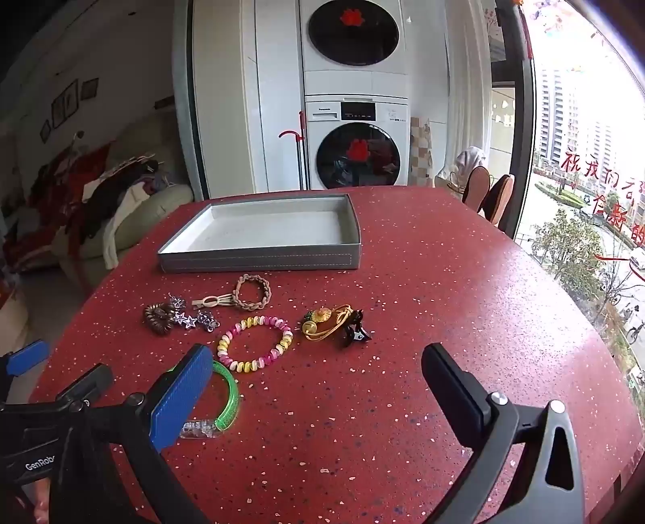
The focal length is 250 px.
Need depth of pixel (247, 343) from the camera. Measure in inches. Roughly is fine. ~9 inches.
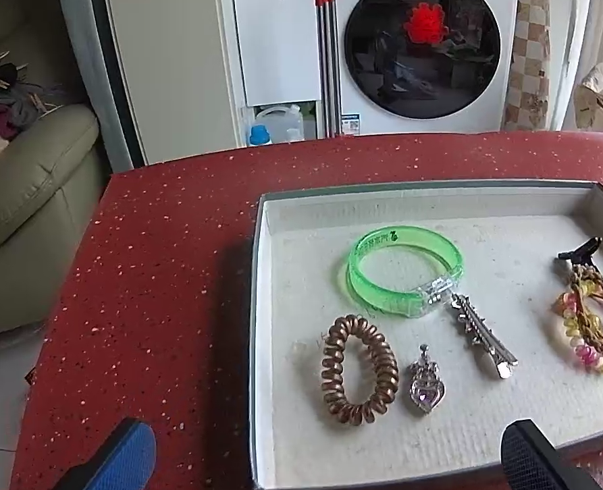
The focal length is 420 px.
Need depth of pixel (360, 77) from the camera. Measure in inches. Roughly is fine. ~47 inches.
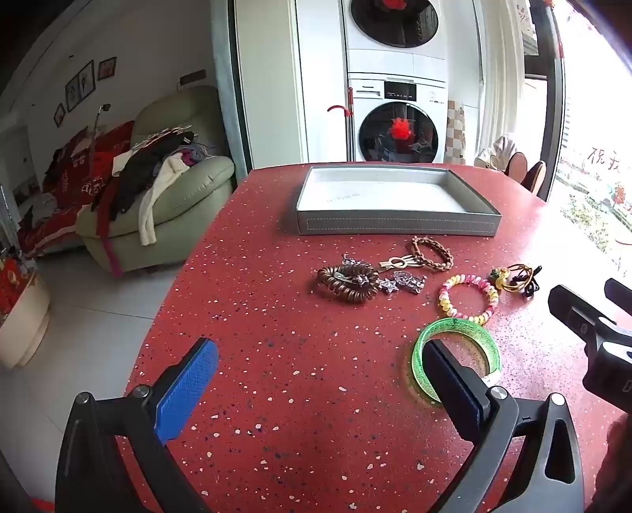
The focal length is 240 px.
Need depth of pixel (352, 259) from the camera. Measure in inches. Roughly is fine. ~10 inches.
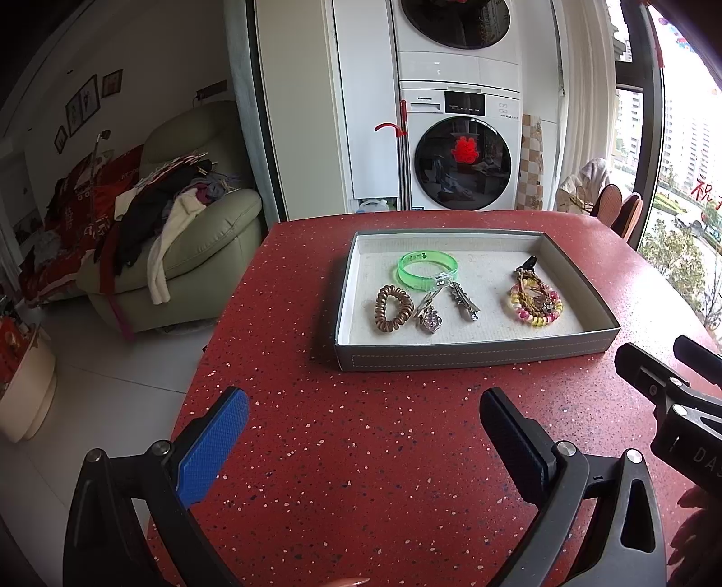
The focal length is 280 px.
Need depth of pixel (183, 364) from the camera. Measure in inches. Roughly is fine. ~38 inches.
